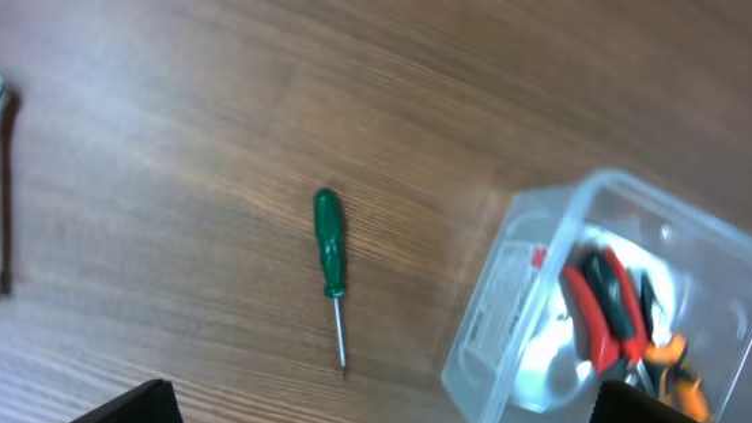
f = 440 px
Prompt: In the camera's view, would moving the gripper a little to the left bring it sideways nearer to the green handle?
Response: yes

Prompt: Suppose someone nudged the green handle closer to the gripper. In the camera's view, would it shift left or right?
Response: right

